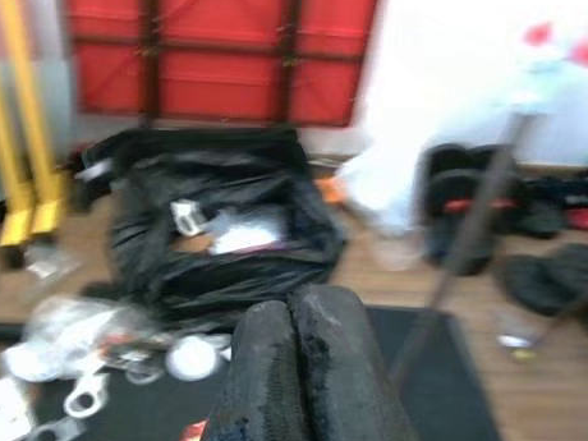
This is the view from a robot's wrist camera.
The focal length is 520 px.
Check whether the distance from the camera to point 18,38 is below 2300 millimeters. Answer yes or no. yes
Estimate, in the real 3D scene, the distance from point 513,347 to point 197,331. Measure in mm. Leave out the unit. 740
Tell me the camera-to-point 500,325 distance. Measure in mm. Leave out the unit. 1311
